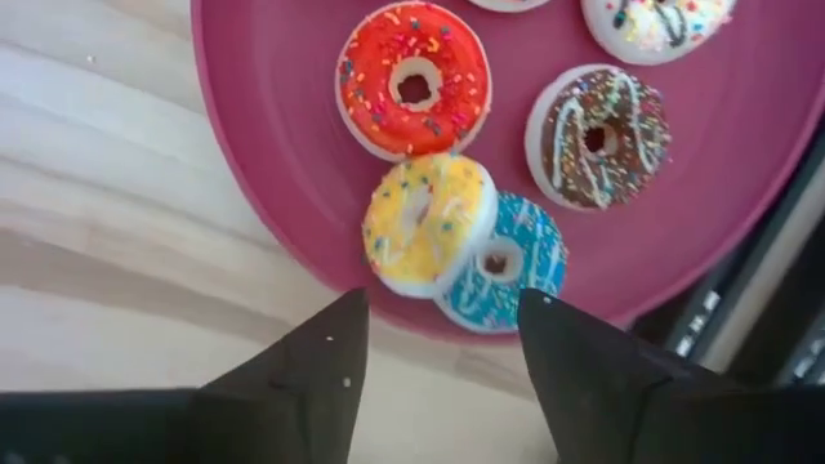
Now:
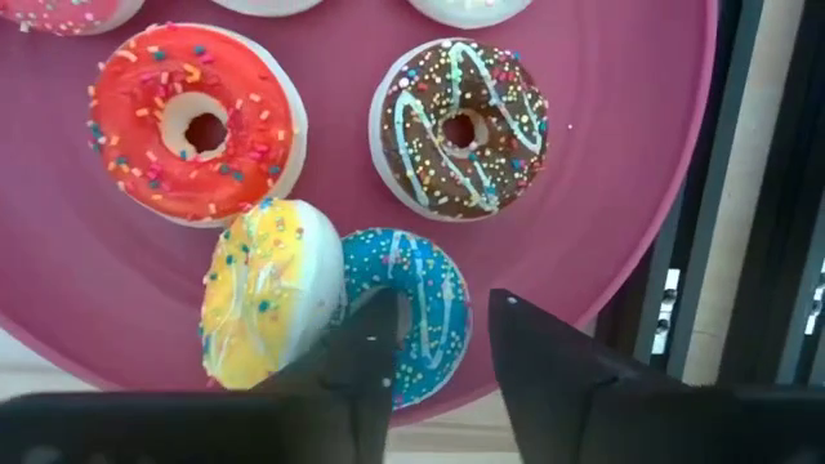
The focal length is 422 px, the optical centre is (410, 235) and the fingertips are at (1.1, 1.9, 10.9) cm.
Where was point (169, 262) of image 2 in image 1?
[346, 173]
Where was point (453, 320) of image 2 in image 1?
[554, 275]
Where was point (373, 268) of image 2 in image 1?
[504, 222]
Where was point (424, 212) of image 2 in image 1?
[550, 192]
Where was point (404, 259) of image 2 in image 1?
[529, 222]
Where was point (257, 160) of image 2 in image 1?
[455, 123]
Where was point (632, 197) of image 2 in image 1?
[706, 228]
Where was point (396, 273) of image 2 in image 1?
[520, 231]
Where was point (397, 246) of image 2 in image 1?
[526, 211]
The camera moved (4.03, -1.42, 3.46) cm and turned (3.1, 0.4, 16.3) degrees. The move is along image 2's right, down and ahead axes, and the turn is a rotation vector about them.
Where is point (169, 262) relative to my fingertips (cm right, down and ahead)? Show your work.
Same point in image 1: (346, 173)
Lens distortion: small
Corrected for the turn = (346, 173) rotated by (-3.1, -0.4, -16.3) degrees = (332, 217)
Shift in x = 332 - 169 = 163 px
Pixels from centre = 332 - 410 = -78 px
Depth = (focal length · move right - pixels from centre · move ahead) / shift = (422 · 4.03 - (-78) · 3.46) / 163 = (1700.66 - (-269.88)) / 163 = 1970.54 / 163 = 12.1 cm
Right of the camera = (x - centre x) · depth / focal length = (169 - 410) · 12.1 / 422 = -6.9 cm
Down from the camera = (y - centre y) · depth / focal length = (262 - 235) · 12.1 / 422 = 0.8 cm
From the fingertips = (right, down, depth) - fingertips = (-6.9, 0.8, 12.1) - (1.1, 1.9, 10.9) = (-8.0, -1.1, 1.2) cm
Would the fingertips close on that exact spot? no
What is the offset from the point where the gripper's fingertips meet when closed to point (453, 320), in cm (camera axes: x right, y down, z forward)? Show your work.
Same point in image 1: (554, 275)
Lens distortion: small
Corrected for the turn = (554, 275) rotated by (-3.1, -0.4, -16.3) degrees = (560, 256)
Shift in x = 560 - 453 = 107 px
Pixels from centre = 560 - 410 = 150 px
Depth = (focal length · move right - pixels from centre · move ahead) / shift = (422 · 4.03 - 150 · 3.46) / 107 = (1700.66 - 519) / 107 = 1181.66 / 107 = 11.0 cm
Right of the camera = (x - centre x) · depth / focal length = (453 - 410) · 11.0 / 422 = 1.1 cm
Down from the camera = (y - centre y) · depth / focal length = (320 - 235) · 11.0 / 422 = 2.2 cm
From the fingertips = (right, down, depth) - fingertips = (1.1, 2.2, 11.0) - (1.1, 1.9, 10.9) = (0.0, 0.3, 0.1) cm
Would the fingertips close on that exact spot? yes
